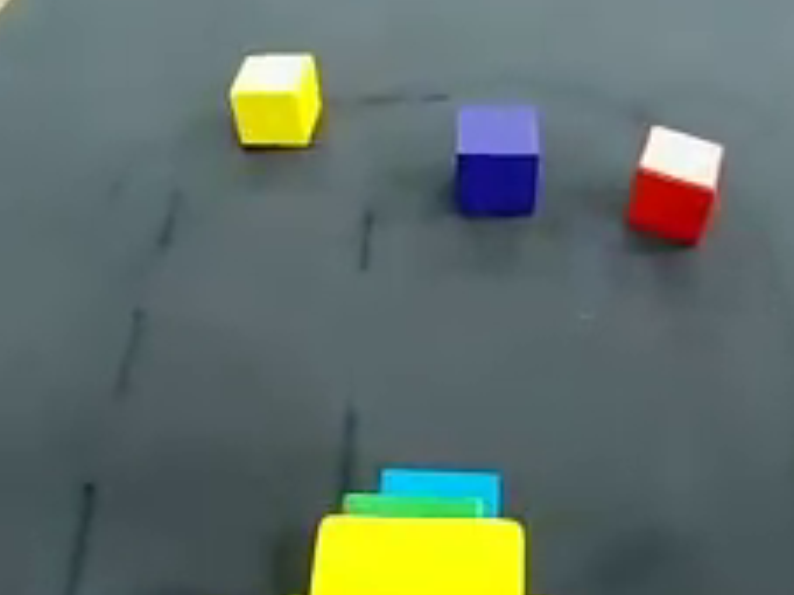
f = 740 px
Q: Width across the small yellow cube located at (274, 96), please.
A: 3.7 centimeters wide.
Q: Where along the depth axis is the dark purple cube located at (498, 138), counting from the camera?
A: Maybe 26.5 centimeters.
